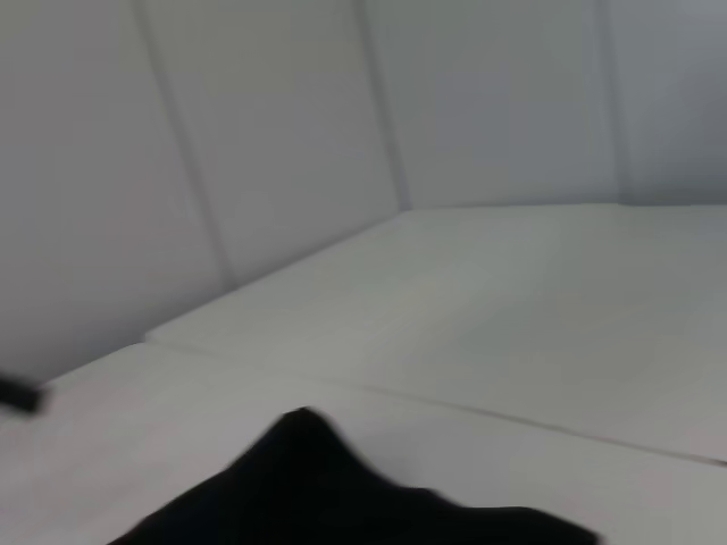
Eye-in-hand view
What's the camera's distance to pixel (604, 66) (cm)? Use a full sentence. Relative to the camera, pixel (604, 66) sits at a depth of 100.3 cm.
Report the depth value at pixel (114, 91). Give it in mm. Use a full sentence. Looking through the camera, pixel (114, 91) is about 917 mm away.
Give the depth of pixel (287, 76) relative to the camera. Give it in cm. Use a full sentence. Pixel (287, 76) appears at a camera distance of 110.5 cm.
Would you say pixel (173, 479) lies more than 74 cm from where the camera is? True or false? false
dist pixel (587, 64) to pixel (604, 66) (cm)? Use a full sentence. The estimated distance from pixel (604, 66) to pixel (587, 64) is 2.5 cm.
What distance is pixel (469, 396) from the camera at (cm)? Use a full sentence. In this image, the depth of pixel (469, 396) is roughly 55.4 cm.
